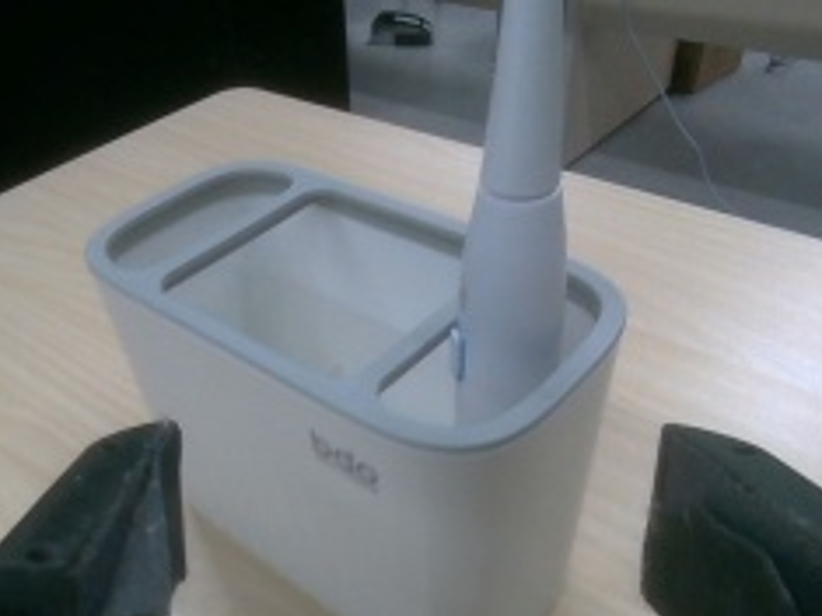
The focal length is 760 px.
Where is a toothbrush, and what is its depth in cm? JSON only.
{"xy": [512, 271], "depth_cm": 15.4}
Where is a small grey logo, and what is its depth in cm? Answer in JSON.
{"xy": [337, 456], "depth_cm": 17.6}
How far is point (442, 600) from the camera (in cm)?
19.5
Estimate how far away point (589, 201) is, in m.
0.425
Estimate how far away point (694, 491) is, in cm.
8.8
